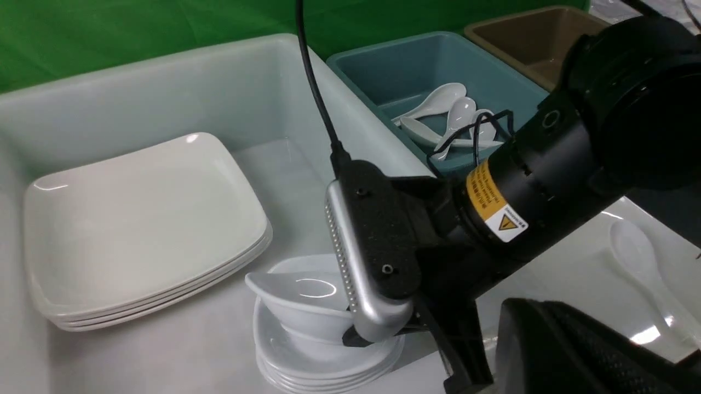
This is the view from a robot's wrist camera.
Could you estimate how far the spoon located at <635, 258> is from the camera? approximately 53.0 centimeters
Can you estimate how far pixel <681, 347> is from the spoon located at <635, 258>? approximately 10.5 centimeters
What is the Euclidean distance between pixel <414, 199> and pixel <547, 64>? approximately 73.3 centimeters
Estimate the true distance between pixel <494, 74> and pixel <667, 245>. approximately 32.2 centimeters
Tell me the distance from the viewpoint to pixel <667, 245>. approximately 55.1 centimeters
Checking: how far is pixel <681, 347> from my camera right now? approximately 45.6 centimeters
